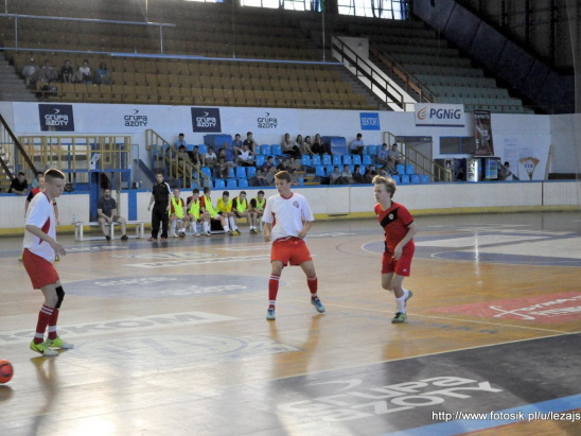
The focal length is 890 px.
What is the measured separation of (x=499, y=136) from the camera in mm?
46208

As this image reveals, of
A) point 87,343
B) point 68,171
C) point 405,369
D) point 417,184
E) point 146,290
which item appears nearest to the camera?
point 405,369

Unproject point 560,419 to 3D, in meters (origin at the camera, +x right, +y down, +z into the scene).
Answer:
(1.99, 1.49, 6.61)

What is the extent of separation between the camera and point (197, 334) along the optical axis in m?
10.7

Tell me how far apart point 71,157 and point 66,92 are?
10.9 feet

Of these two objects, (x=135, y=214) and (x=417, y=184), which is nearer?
(x=135, y=214)

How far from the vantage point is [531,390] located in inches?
295

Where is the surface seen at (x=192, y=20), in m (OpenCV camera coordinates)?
(-4.61, -9.28, 42.07)

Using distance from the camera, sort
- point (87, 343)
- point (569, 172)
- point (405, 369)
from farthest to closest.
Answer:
1. point (569, 172)
2. point (87, 343)
3. point (405, 369)

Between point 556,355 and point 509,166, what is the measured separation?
3813cm

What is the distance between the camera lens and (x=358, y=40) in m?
47.2

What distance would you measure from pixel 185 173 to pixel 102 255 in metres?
12.0

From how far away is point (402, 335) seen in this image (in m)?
10.4

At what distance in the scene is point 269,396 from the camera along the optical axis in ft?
24.8

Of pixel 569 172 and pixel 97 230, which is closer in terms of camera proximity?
pixel 97 230

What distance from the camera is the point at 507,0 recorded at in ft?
166

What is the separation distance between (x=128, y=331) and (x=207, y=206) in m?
18.1

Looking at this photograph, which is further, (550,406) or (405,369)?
(405,369)

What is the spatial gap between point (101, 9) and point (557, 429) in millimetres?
35645

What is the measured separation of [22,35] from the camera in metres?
35.6

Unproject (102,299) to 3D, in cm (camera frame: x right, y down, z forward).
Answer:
(-292, 127, 1386)

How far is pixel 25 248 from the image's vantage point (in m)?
9.60

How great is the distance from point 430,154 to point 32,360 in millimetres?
36679
